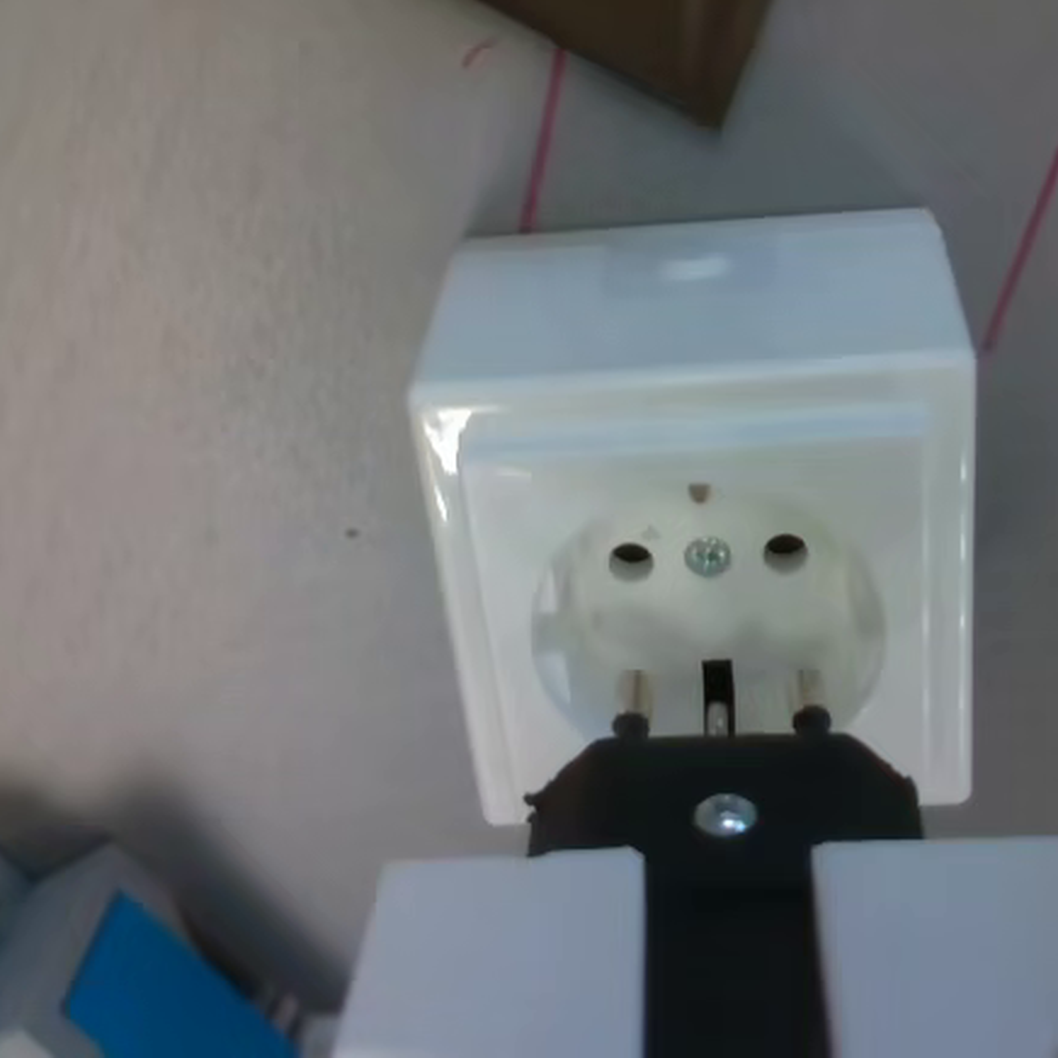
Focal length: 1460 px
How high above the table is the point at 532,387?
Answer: ~5.1cm.
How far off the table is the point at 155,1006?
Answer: ~2.2cm.
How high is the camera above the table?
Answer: ~18.7cm.
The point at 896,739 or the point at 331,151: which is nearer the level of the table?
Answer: The point at 331,151.
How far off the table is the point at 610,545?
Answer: ~3.7cm.
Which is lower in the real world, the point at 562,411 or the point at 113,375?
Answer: The point at 113,375.
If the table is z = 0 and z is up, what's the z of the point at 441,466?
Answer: ~5.1cm.
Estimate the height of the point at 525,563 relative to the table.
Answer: ~5.1cm.
